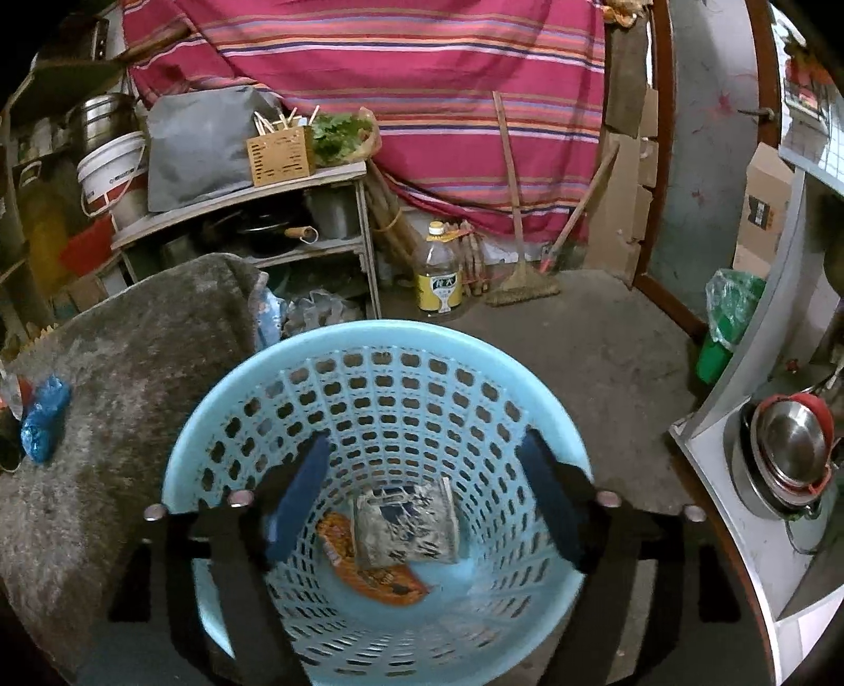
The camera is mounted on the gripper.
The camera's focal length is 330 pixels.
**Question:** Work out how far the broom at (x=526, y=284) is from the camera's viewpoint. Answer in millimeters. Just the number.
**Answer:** 1204

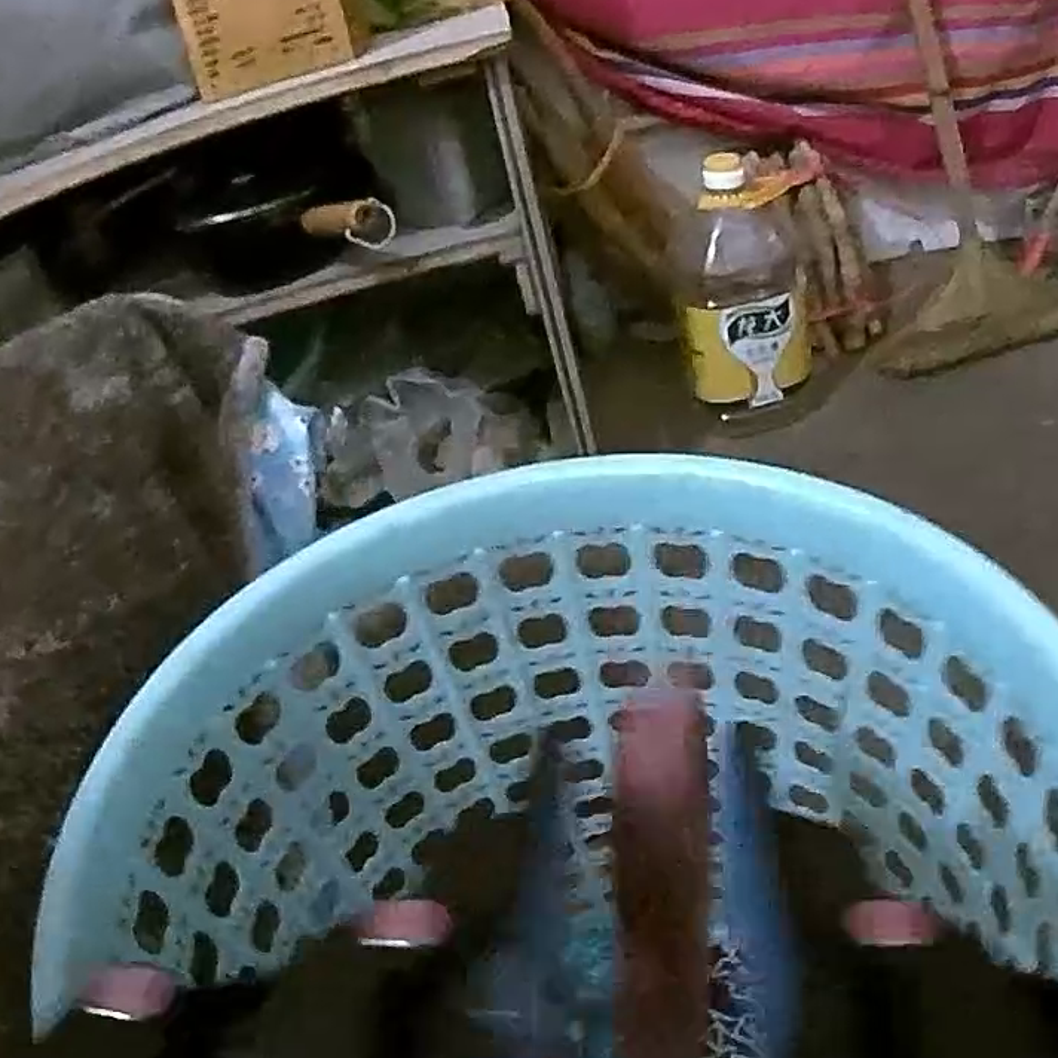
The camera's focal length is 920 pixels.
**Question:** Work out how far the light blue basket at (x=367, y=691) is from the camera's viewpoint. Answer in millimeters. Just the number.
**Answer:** 265

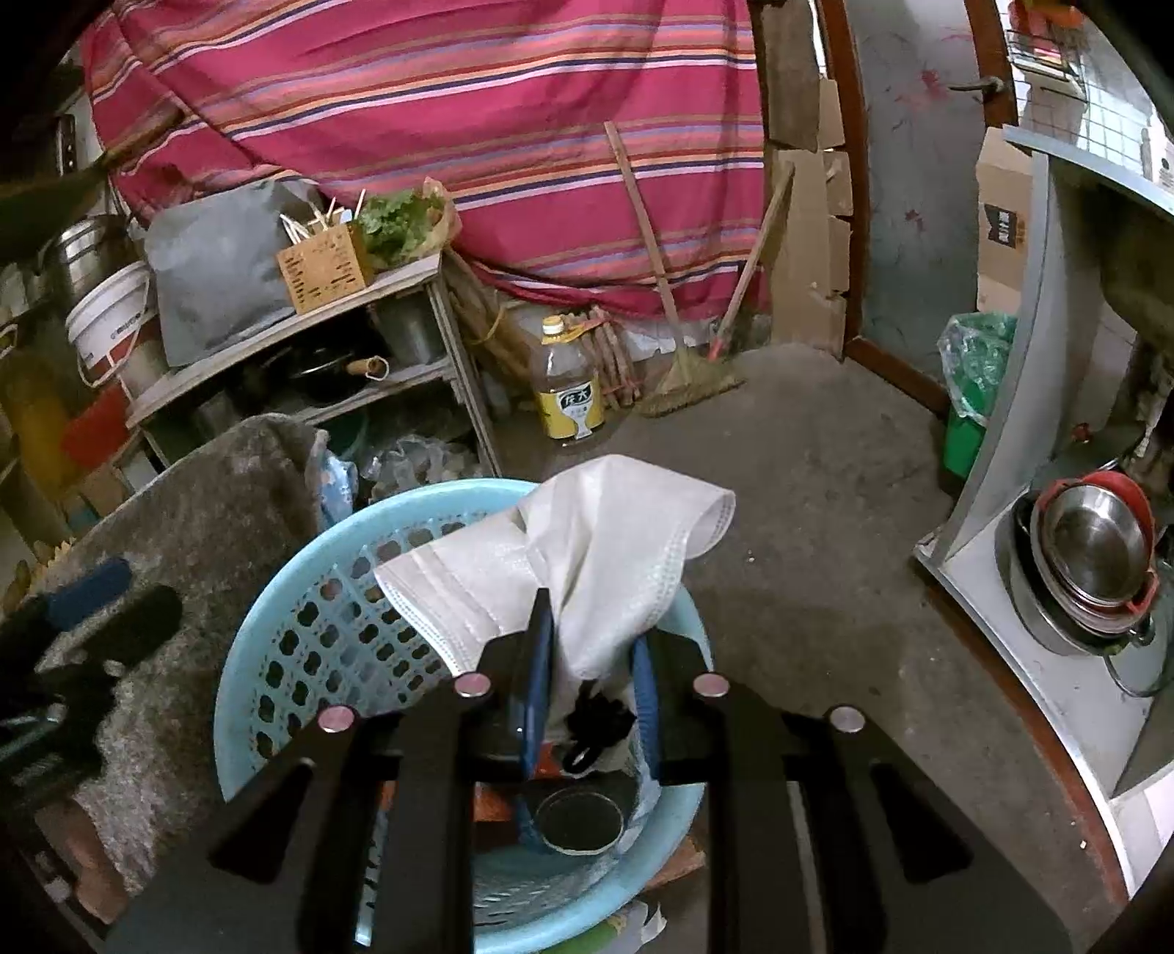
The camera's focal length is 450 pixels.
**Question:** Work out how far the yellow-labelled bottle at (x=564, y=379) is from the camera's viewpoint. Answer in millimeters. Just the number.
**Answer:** 1045

